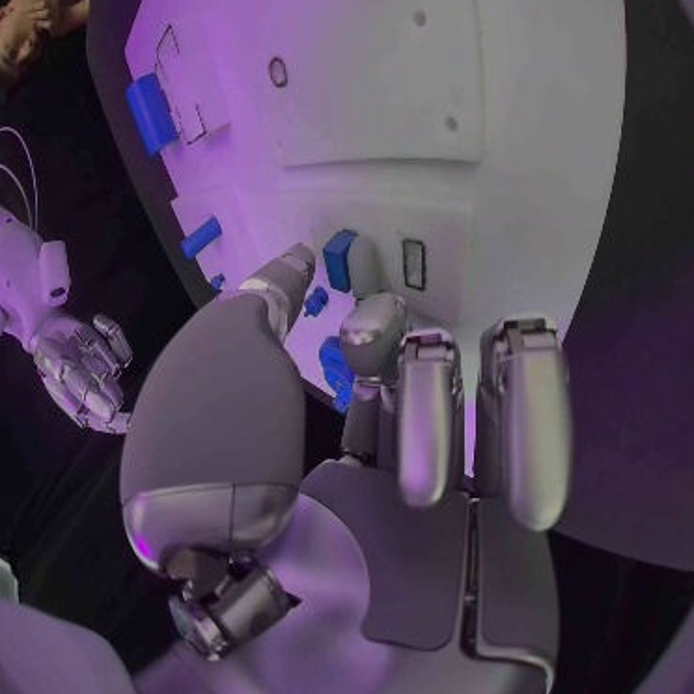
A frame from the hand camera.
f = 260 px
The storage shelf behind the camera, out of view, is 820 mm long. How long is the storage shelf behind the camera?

820 mm

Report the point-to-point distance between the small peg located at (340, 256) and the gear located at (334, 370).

It comes to 0.103 metres.

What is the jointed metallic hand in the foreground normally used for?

It is used for gripping and handling objects.

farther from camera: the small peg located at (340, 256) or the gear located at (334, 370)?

Looks like the gear.

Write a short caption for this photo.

Robot hand reaching over a pale work surface

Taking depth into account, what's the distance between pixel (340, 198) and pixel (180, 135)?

It comes to 0.180 metres.

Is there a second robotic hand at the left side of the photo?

Yes, another robotic hand is visible on the left.

